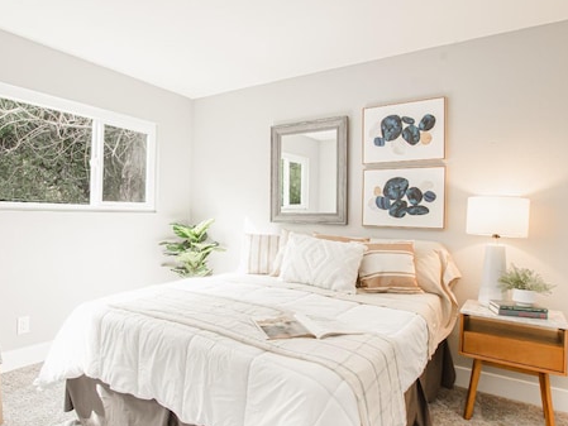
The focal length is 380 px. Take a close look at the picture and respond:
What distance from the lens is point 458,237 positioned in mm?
2954

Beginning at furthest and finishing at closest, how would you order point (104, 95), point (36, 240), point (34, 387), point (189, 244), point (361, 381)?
point (189, 244)
point (104, 95)
point (36, 240)
point (34, 387)
point (361, 381)

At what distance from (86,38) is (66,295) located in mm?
2070

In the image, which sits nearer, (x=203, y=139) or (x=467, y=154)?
(x=467, y=154)

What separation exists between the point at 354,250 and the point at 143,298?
146 cm

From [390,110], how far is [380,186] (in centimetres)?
62

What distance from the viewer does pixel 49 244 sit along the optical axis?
2975 millimetres

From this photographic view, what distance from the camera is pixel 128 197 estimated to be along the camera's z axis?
12.3ft

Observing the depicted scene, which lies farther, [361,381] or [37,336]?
[37,336]

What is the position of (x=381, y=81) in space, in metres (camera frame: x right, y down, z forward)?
(0.80, -1.09, 3.26)

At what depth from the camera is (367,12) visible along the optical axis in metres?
2.52

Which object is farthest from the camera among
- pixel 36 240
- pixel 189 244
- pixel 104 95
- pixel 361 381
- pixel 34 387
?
pixel 189 244

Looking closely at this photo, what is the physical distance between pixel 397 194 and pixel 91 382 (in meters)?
2.50

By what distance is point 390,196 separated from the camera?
3203mm

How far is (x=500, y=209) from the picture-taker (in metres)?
2.49

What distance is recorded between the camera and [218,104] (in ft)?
13.7

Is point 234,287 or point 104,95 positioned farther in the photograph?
point 104,95

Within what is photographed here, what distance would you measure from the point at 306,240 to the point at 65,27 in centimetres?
234

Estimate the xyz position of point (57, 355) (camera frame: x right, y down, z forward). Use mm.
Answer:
(-1226, 773, 1981)

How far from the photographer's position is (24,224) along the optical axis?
2804 millimetres

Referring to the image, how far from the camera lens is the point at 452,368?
9.14 ft

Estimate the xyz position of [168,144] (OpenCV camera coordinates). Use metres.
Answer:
(-1.26, -0.74, 4.08)

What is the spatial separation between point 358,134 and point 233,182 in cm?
142
